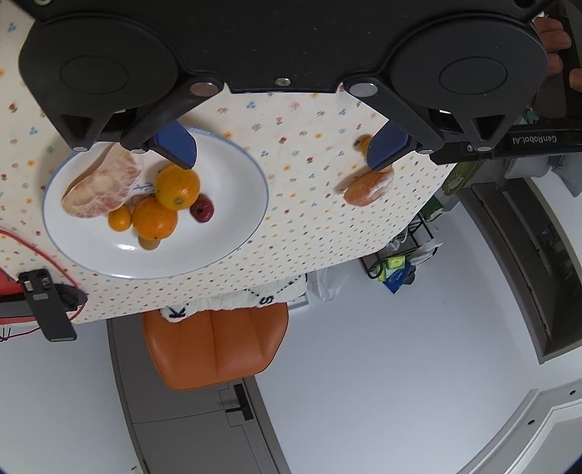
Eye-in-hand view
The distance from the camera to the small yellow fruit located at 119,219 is 21cm.
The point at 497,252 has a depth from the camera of 205cm.
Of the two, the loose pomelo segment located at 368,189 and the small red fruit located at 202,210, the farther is the loose pomelo segment.
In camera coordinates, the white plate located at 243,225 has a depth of 28cm.
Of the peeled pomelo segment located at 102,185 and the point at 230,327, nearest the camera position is the peeled pomelo segment located at 102,185.
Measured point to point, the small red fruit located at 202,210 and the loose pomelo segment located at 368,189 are 19cm apart.
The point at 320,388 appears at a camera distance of 152cm.
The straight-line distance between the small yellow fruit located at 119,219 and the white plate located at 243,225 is 13cm.
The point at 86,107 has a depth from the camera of 5cm.
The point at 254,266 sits 46cm from the camera.
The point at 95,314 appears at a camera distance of 41cm.
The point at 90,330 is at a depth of 120cm.
